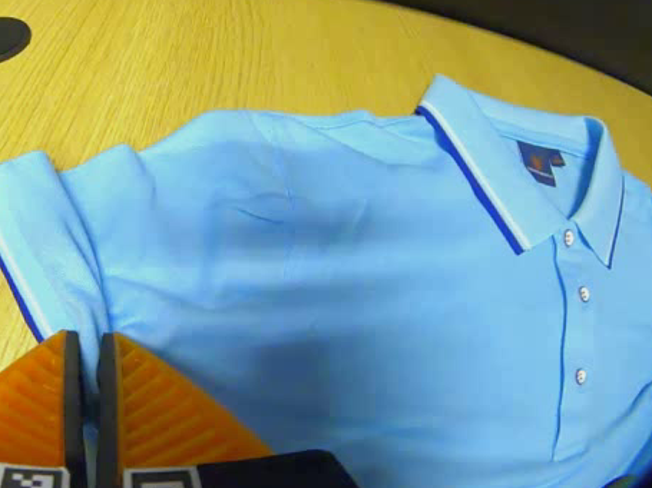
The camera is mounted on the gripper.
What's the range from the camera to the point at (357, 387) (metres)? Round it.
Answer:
0.17
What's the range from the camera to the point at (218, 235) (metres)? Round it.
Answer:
0.18
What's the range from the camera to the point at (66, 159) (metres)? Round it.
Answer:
0.17
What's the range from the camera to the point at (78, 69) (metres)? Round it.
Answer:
0.19
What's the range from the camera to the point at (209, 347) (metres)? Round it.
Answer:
0.16
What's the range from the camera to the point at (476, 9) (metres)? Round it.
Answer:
0.32
